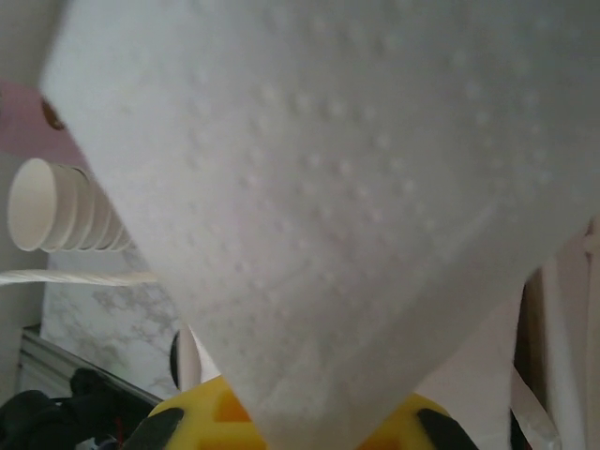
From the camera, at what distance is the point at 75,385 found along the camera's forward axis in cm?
58.7

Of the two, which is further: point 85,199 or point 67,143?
point 67,143

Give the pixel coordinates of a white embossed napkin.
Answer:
(328, 187)

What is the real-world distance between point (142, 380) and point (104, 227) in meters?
0.29

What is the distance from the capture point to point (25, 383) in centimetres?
72.4

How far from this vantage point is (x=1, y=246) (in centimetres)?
69.1

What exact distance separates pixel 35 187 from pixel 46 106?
26.1 cm

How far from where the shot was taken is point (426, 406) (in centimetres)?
6.4

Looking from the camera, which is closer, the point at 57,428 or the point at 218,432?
the point at 218,432

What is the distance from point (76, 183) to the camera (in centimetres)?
35.0

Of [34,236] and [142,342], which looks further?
[142,342]

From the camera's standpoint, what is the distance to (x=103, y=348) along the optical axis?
59.9 centimetres

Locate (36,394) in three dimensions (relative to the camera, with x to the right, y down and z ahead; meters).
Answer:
(-0.359, 0.226, 0.498)

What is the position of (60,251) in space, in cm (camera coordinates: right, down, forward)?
(-44.9, 4.4, 68.7)

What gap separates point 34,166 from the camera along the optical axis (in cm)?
35.1

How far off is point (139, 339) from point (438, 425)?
57.8cm

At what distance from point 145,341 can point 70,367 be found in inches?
8.45

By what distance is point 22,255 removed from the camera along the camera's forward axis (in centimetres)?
72.0
